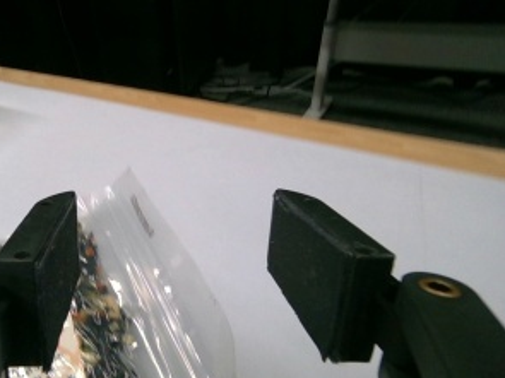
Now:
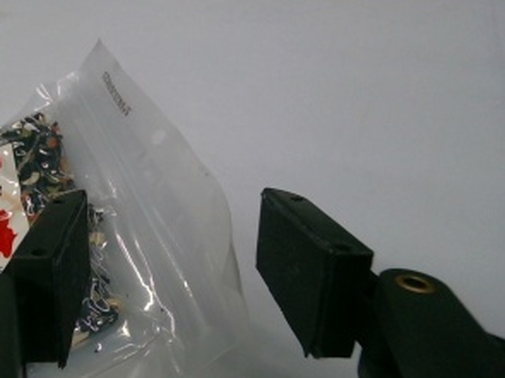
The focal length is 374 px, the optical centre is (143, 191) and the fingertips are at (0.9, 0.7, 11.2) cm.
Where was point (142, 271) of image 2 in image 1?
[163, 370]
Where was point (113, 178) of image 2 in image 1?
[139, 288]
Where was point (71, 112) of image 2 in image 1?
[103, 223]
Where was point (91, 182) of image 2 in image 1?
[121, 289]
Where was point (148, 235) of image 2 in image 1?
[166, 338]
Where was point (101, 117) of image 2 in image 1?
[129, 233]
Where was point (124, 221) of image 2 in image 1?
[149, 327]
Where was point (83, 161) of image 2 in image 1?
[113, 270]
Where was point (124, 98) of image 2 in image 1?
[148, 221]
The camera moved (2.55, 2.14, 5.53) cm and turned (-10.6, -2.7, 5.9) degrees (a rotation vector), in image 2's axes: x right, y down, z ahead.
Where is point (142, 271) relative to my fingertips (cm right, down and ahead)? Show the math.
Same point in image 1: (163, 370)
Lens distortion: small
Corrected for the turn = (163, 370) rotated by (10.6, 2.7, -5.9) degrees = (193, 288)
Disparity in x = 193 - 142 = 51 px
Pixels from centre = 193 - 143 = 50 px
Depth = (focal length * move right - pixels from centre * move ahead) / disparity = (374 * 2.55 - 50 * 5.53) / 51 = (953.7 - 276.5) / 51 = 677.2 / 51 = 13.3 cm
Right of the camera = (x - centre x) * depth / focal length = (142 - 143) * 13.3 / 374 = 0.0 cm
Down from the camera = (y - centre y) * depth / focal length = (271 - 191) * 13.3 / 374 = 2.8 cm
From the fingertips = (right, down, depth) - fingertips = (0.0, 2.8, 13.3) - (0.9, 0.7, 11.2) = (-0.9, 2.1, 2.1) cm
Between the fingers? no
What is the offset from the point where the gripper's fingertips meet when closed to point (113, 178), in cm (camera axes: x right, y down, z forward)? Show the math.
Same point in image 1: (139, 288)
Lens distortion: small
Corrected for the turn = (139, 288) rotated by (10.6, 2.7, -5.9) degrees = (163, 216)
Disparity in x = 163 - 113 = 50 px
Pixels from centre = 163 - 143 = 20 px
Depth = (focal length * move right - pixels from centre * move ahead) / disparity = (374 * 2.55 - 20 * 5.53) / 50 = (953.7 - 110.6) / 50 = 843.1 / 50 = 16.9 cm
Right of the camera = (x - centre x) * depth / focal length = (113 - 143) * 16.9 / 374 = -1.4 cm
Down from the camera = (y - centre y) * depth / focal length = (178 - 191) * 16.9 / 374 = -0.6 cm
From the fingertips = (right, down, depth) - fingertips = (-1.4, -0.6, 16.9) - (0.9, 0.7, 11.2) = (-2.3, -1.3, 5.7) cm
Between the fingers? no
